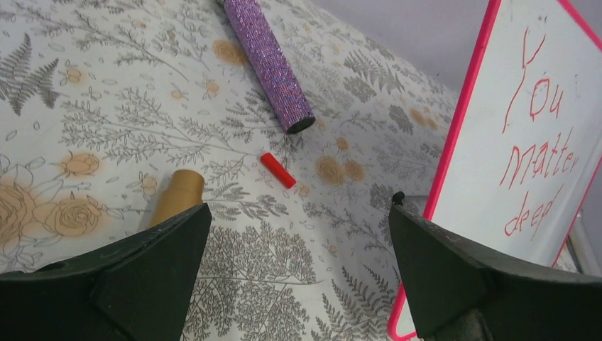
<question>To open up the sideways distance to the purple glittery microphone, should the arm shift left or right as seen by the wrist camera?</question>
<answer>right</answer>
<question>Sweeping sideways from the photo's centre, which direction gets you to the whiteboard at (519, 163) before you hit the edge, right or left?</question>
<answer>right</answer>
